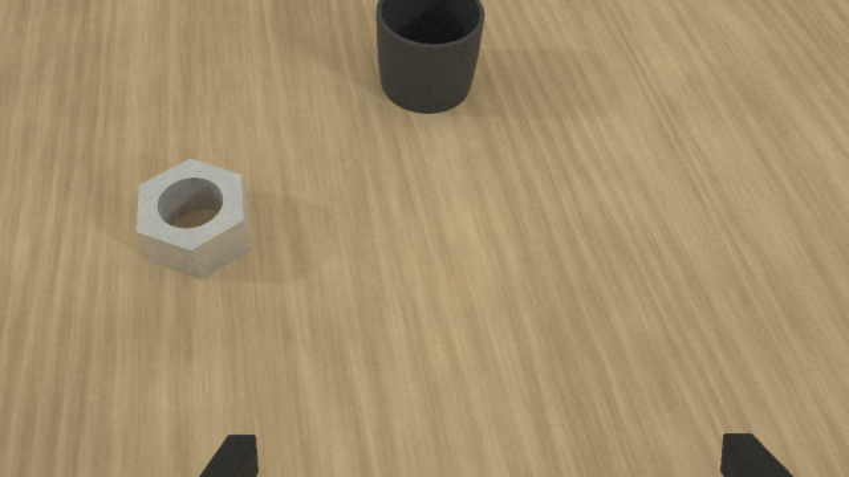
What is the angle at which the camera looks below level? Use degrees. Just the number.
55

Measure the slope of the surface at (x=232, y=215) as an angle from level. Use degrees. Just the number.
1

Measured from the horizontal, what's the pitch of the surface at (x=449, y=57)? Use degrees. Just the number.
89

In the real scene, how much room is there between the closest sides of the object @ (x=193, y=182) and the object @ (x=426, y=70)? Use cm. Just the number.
8.4

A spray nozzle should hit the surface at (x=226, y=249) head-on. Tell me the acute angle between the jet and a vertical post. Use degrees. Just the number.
90

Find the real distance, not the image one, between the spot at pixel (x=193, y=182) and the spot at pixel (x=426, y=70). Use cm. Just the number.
10.8

